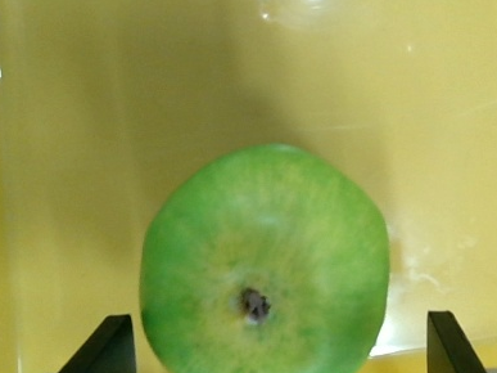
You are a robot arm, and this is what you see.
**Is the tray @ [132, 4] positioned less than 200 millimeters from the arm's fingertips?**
Yes.

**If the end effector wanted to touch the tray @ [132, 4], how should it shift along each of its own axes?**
Left by 60 millimeters, up by 109 millimeters, forward by 44 millimeters.

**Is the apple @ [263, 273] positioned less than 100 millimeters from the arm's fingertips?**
Yes.

